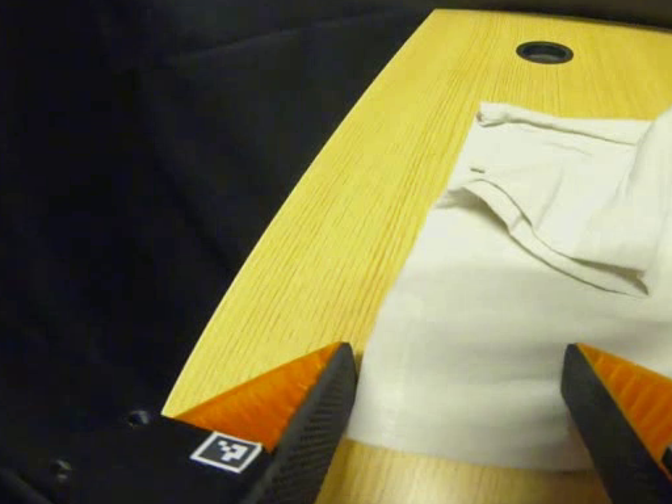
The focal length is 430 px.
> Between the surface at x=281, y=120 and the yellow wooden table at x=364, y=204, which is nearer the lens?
the yellow wooden table at x=364, y=204
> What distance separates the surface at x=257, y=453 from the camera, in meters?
around 0.087 m
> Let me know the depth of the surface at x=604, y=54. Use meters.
around 0.286 m
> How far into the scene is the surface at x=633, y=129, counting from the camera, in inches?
around 7.9 in
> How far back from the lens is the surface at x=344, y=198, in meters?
around 0.236 m
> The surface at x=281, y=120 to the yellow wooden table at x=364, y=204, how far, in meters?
around 0.371 m
